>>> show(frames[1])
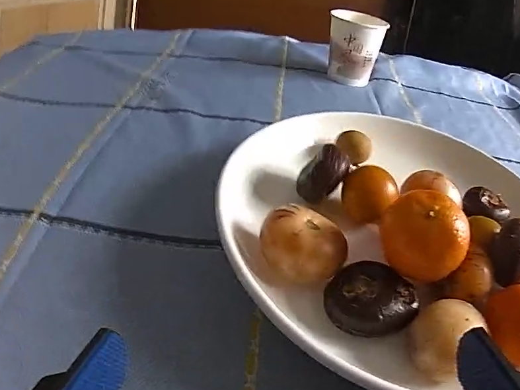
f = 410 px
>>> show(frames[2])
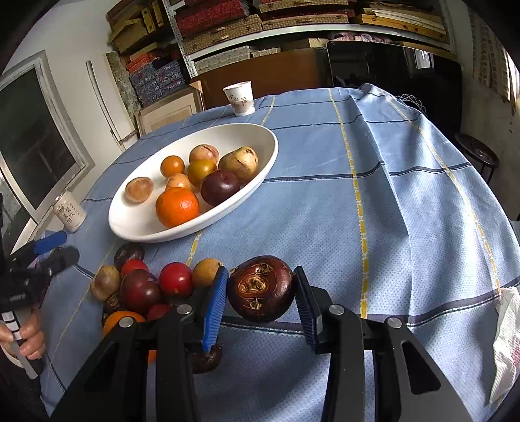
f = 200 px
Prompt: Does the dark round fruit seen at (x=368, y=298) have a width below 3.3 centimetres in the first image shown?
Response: No.

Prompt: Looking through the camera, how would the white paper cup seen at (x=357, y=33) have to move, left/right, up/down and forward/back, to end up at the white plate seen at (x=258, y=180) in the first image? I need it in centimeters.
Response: Left 9.8 centimetres, down 19.2 centimetres, back 17.4 centimetres.

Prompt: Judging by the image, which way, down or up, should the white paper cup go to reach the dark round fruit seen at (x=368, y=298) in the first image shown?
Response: Down.

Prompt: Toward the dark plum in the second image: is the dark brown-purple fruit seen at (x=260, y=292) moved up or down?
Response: Up.

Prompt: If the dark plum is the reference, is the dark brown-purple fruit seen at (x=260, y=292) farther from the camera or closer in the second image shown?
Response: Closer.

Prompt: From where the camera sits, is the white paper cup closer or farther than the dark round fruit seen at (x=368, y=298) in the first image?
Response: Farther.

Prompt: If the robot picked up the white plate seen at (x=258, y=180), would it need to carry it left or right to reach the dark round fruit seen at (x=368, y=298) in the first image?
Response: Right.

